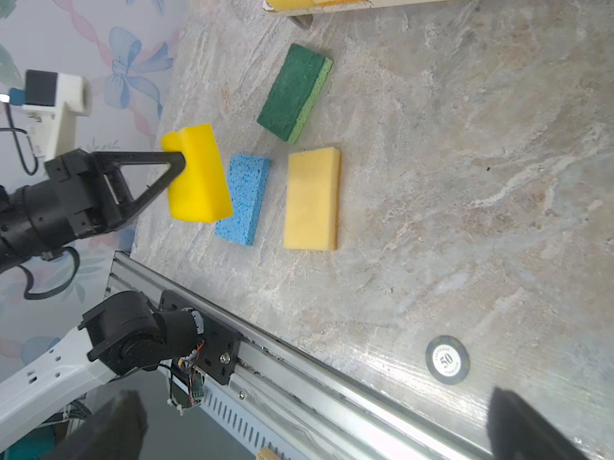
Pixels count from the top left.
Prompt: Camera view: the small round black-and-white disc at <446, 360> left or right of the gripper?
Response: right

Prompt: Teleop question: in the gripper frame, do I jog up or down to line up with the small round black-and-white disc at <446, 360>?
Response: down

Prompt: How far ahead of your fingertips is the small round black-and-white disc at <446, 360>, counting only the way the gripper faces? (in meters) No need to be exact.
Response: 0.18

